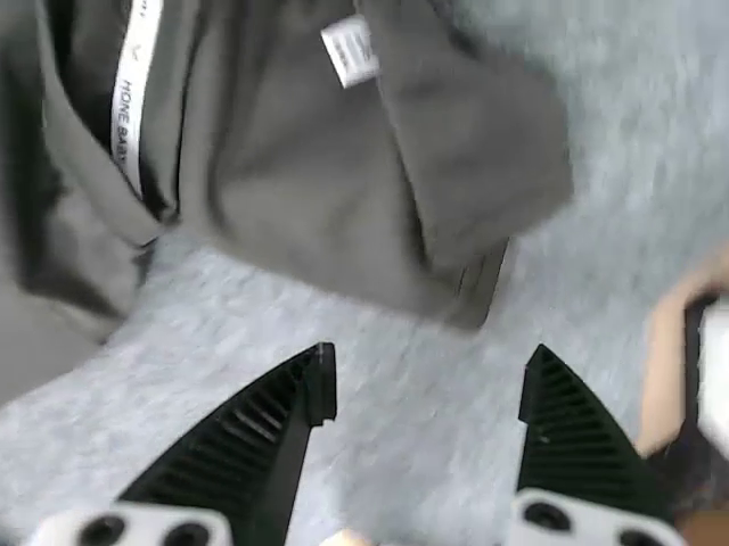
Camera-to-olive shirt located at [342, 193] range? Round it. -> Maybe 20 centimeters.
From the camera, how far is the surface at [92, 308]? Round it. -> I'd say 22 centimeters.
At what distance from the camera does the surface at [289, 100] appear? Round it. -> Depth: 19 centimeters.
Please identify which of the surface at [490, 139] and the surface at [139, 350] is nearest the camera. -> Going with the surface at [490, 139].
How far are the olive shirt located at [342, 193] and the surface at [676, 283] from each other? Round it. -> Close to 14 centimeters.
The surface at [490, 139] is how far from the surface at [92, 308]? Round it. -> Estimated: 17 centimeters.
